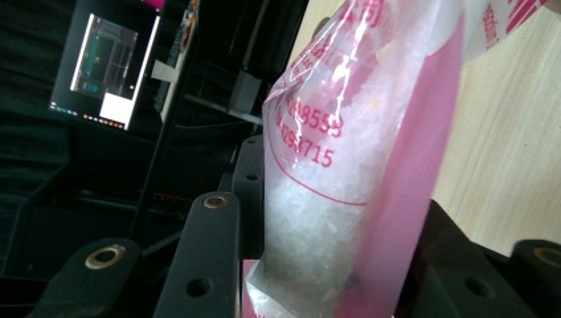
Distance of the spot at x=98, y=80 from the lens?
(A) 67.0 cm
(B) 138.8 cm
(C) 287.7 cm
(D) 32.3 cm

(B)

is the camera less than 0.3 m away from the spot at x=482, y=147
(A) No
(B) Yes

(B)

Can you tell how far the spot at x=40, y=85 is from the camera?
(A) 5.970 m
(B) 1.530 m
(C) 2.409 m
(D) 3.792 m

(B)

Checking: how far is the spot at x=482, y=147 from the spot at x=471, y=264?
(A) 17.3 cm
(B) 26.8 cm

(A)

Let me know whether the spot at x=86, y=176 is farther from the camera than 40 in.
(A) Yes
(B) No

(A)

